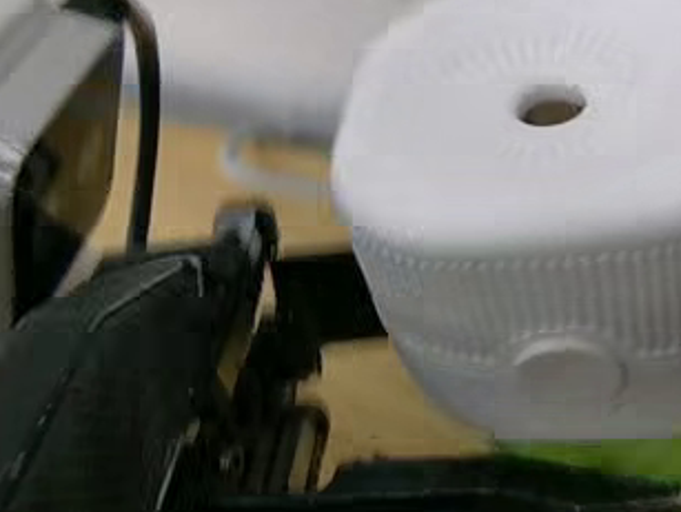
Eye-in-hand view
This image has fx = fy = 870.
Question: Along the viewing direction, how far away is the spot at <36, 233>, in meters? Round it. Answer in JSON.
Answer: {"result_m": 0.12}

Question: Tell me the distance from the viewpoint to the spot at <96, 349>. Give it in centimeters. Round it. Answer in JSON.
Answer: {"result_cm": 8}

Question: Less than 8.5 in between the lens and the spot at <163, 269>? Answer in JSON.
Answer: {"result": true}

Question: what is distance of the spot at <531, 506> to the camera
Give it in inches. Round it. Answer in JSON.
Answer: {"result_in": 5}

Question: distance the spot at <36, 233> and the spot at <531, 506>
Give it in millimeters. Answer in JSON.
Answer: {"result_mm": 78}

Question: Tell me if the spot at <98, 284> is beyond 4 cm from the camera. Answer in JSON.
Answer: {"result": true}

